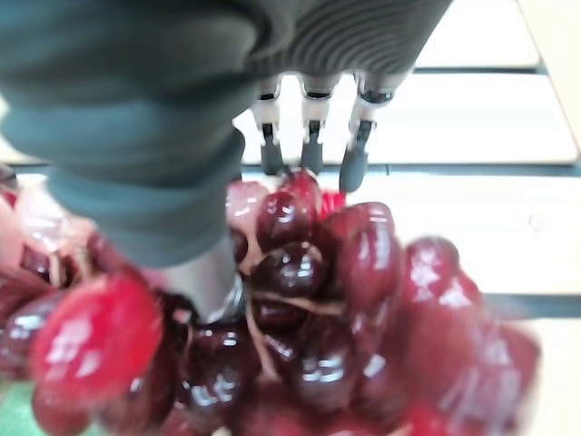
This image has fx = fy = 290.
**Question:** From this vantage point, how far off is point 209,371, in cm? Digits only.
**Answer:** 9.5

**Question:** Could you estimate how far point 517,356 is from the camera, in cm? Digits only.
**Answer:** 8.0

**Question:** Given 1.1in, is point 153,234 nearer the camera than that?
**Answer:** Nope.

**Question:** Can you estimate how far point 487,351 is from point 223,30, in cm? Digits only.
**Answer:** 10.1

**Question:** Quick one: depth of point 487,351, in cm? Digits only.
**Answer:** 8.2

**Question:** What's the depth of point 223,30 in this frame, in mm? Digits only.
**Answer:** 45

